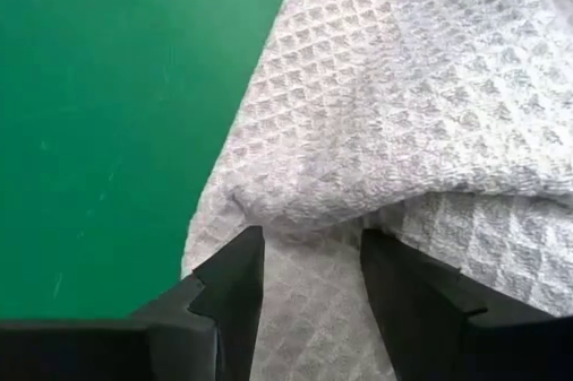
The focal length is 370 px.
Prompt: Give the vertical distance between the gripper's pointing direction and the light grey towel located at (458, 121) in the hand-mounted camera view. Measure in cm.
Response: up 3.6

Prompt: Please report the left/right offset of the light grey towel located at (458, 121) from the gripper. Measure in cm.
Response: right 3.7

